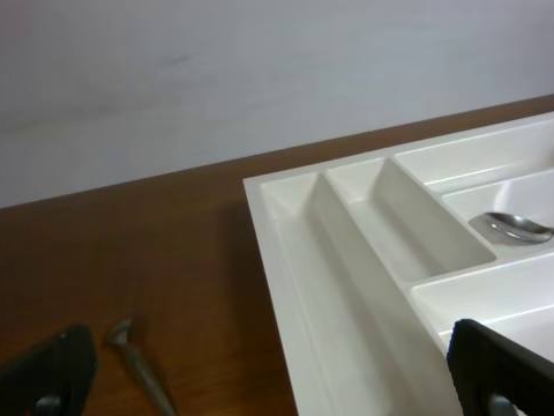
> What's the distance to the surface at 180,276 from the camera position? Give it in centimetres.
About 38.7 centimetres from the camera.
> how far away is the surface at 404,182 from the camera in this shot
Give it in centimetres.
About 40.7 centimetres from the camera.
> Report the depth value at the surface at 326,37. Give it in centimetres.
About 55.9 centimetres from the camera.
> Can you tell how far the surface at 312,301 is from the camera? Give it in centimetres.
Roughly 33.3 centimetres from the viewpoint.
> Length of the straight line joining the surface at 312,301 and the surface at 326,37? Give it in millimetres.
approx 408 millimetres
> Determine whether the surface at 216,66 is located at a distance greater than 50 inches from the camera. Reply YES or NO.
NO
